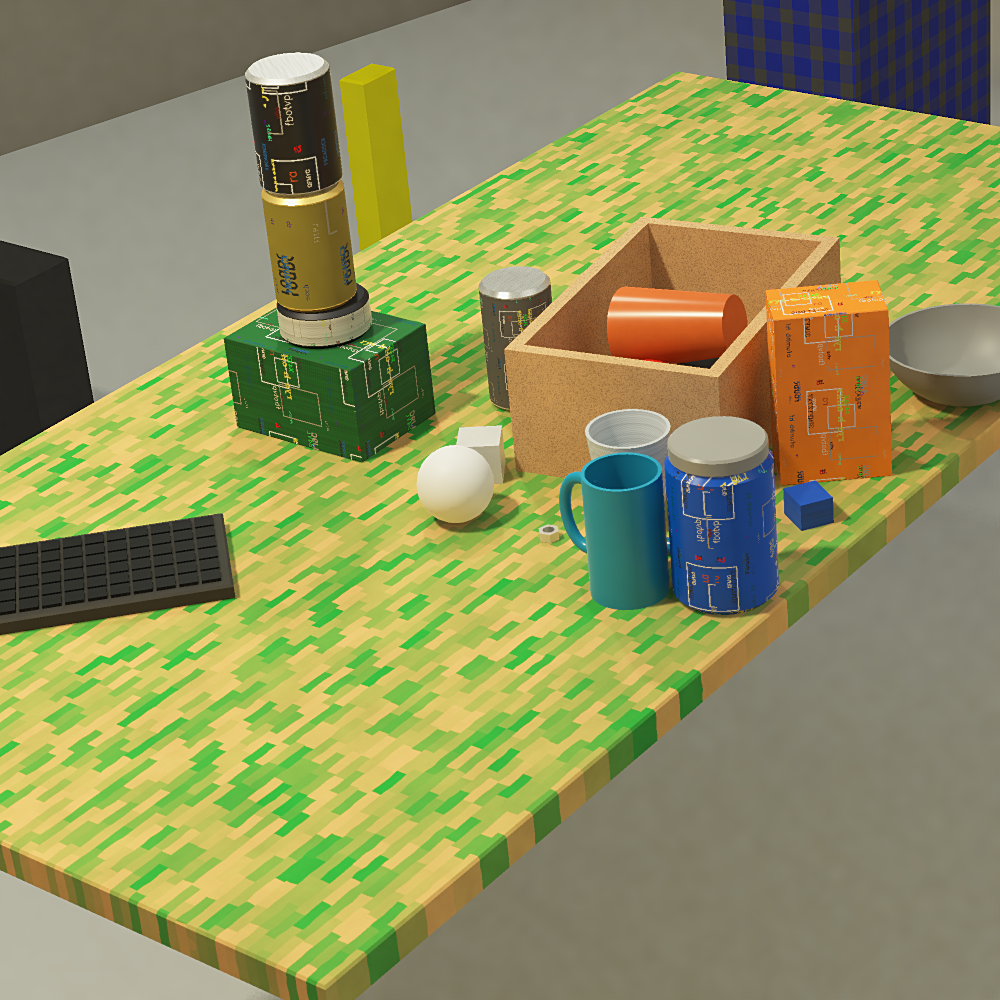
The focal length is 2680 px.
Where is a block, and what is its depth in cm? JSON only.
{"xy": [808, 505], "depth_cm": 223.9}
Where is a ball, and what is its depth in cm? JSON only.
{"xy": [455, 484], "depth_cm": 227.1}
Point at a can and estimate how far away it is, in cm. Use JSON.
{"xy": [294, 124], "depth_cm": 232.8}
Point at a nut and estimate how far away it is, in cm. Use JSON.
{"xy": [549, 533], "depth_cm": 226.5}
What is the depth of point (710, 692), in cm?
209.2
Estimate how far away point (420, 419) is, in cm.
248.2
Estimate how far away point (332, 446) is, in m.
2.441
